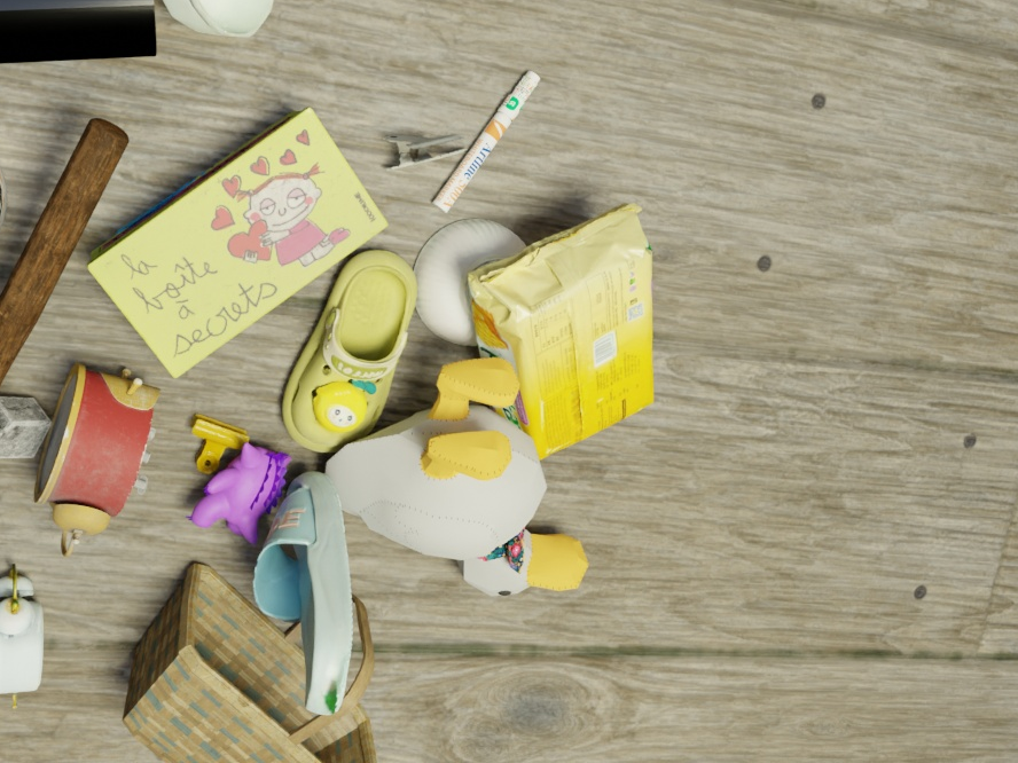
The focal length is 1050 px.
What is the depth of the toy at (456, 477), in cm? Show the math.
Edge pixels: (466, 359), (555, 591)
Real span ≈ 22.1 cm
Apparent span = √((555 − 466)² + (591 − 359)²) = 248 px
Distance from the camera = focal length × real span ÷ apparent span = 1050 × 22.1 ÷ 248 = 93.6 cm
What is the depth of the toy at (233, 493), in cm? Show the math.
Edge pixels: (249, 442), (204, 527)
Real span ≈ 8.5 cm
Apparent span = √((249 − 204)² + (527 − 442)²) = 96 px
Distance from the camera = focal length × real span ÷ apparent span = 1050 × 8.5 ÷ 96 = 93.0 cm
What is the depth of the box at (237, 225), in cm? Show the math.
Edge pixels: (127, 320), (347, 161)
Real span ≈ 22.6 cm
Apparent span = √((347 − 127)² + (320 − 161)²) = 271 px
Distance from the camera = focal length × real span ÷ apparent span = 1050 × 22.6 ÷ 271 = 87.6 cm
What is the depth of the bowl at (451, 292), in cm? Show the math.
Edge pixels: (493, 221), (435, 335)
Real span ≈ 11.5 cm
Apparent span = √((493 − 435)² + (335 − 221)²) = 128 px
Distance from the camera = focal length × real span ÷ apparent span = 1050 × 11.5 ÷ 128 = 94.3 cm
